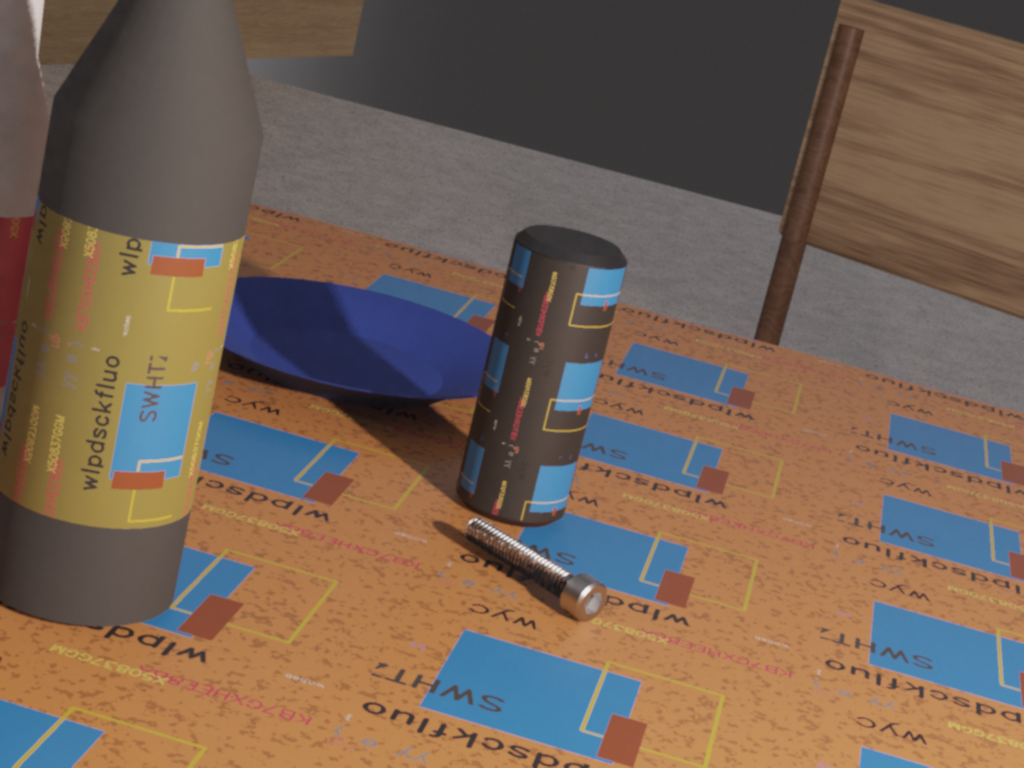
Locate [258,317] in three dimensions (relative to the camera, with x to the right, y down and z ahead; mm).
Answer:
(-141, -37, 1179)

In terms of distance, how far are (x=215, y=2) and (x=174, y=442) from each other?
0.526ft

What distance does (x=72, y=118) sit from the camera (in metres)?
0.739

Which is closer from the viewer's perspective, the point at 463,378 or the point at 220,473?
the point at 220,473

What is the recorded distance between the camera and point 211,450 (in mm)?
993

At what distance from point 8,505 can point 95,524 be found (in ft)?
0.115

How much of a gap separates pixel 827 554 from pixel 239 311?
1.159 ft

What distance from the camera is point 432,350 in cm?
119.6

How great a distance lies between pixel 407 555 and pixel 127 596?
16.7cm

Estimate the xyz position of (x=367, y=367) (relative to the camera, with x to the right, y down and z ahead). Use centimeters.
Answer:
(-7.9, -0.9, 115.2)

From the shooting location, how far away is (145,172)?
73.4 cm

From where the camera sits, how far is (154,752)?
71.4 centimetres

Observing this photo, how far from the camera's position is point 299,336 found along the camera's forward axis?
117.7 centimetres

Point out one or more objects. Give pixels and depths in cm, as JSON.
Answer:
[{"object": "bolt", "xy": [541, 570], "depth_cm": 91.3}]

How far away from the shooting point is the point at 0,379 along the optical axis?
2.904 ft

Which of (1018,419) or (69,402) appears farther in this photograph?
(1018,419)

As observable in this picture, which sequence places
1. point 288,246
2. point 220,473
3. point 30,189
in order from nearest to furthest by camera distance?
point 30,189 < point 220,473 < point 288,246

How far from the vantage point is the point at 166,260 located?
0.746 m
